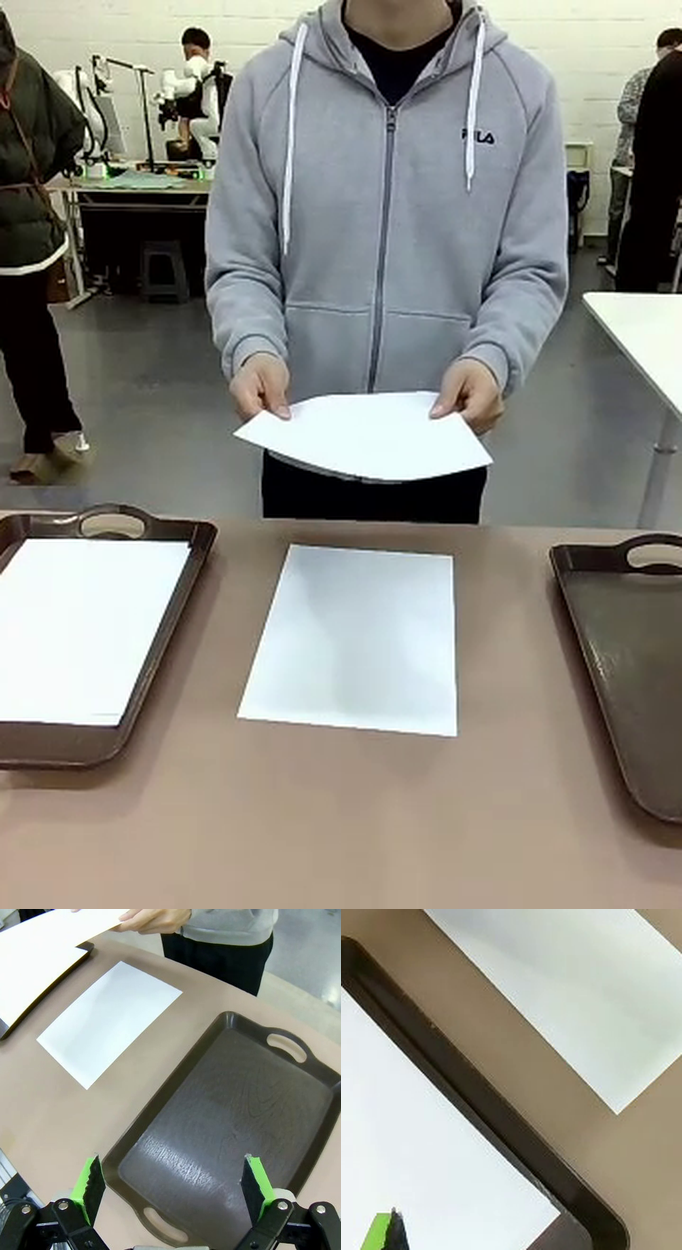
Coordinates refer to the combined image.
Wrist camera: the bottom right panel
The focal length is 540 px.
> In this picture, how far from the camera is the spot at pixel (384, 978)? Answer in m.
0.471m.
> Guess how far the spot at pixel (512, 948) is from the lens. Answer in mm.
543mm.
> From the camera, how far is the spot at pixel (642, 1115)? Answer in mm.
490mm.
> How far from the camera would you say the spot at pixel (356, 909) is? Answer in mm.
529mm.
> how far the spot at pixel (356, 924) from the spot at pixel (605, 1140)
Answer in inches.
12.9in.
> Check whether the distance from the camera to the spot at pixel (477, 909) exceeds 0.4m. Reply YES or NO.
YES.
